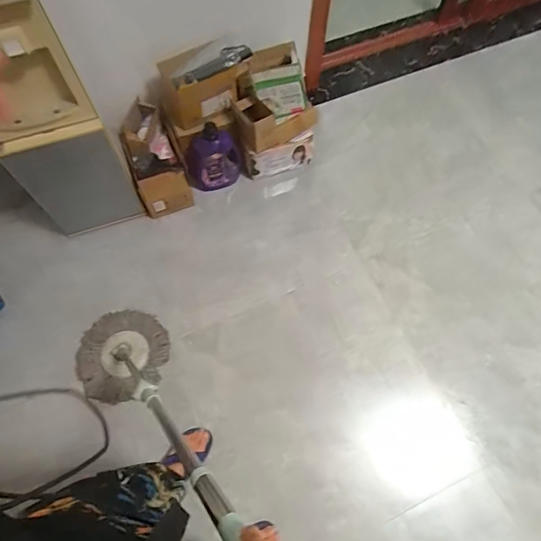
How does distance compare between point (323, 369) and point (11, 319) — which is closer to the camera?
point (323, 369)

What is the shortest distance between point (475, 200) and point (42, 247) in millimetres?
1811

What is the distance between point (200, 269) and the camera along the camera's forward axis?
1634 mm

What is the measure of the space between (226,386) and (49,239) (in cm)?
89.4

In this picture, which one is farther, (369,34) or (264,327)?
(369,34)

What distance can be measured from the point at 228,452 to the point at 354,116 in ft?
5.300

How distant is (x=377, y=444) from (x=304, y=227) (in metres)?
0.867

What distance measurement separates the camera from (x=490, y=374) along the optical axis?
1.406 metres

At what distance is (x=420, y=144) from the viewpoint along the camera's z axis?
1.851 m

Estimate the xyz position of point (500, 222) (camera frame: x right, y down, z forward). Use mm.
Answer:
(1021, -212, 1759)

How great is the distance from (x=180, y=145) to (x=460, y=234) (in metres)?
1.164

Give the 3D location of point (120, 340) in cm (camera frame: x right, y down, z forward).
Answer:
(-53.9, 25.2, 142.7)

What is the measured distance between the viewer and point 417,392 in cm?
138.1

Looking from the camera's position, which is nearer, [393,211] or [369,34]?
[393,211]

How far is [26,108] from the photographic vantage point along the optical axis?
1.161 meters

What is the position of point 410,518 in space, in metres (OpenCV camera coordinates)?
(0.440, 0.779, 1.246)

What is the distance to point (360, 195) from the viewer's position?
173.4cm

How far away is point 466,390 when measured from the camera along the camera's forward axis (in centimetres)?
138.7

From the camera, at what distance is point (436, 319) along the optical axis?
1485 millimetres

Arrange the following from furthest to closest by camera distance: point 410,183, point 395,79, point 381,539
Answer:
1. point 395,79
2. point 410,183
3. point 381,539

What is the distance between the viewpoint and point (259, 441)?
131.2 cm

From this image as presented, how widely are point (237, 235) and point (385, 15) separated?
139.5cm

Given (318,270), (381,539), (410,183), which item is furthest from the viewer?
(410,183)
